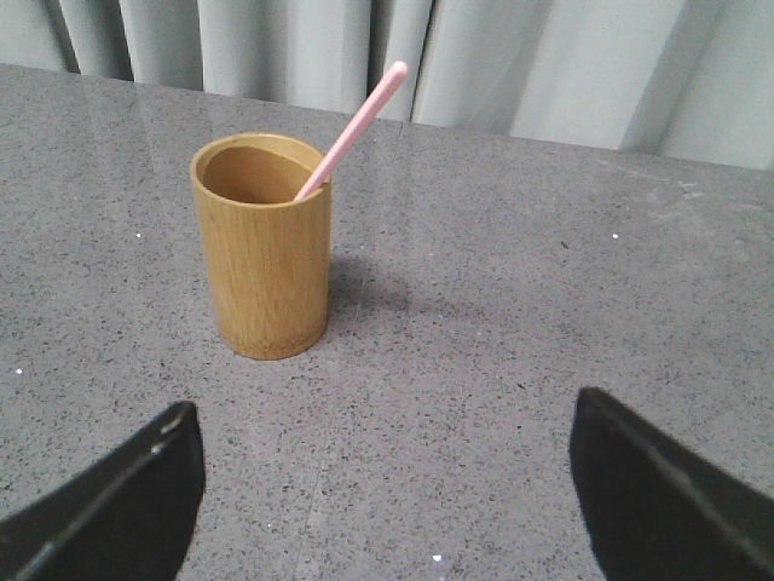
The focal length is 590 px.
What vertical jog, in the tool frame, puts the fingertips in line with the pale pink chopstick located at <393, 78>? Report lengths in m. Move 0.060 m up.
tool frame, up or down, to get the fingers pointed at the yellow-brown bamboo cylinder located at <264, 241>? It's down in the gripper's frame.
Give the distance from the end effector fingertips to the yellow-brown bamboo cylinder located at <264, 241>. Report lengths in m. Distance is 0.233 m.
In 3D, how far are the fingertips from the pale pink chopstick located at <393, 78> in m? Close to 0.198 m.
